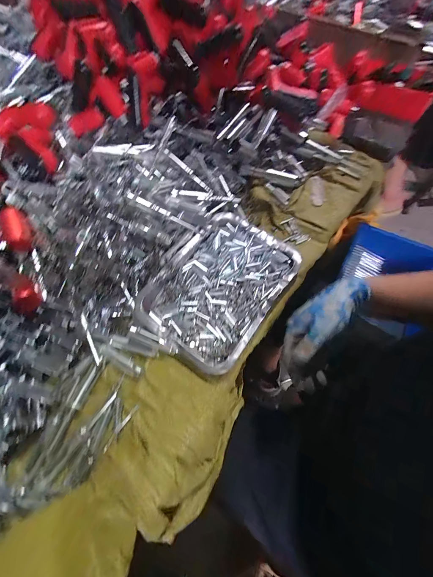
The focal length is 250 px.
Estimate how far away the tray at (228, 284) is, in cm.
41.4
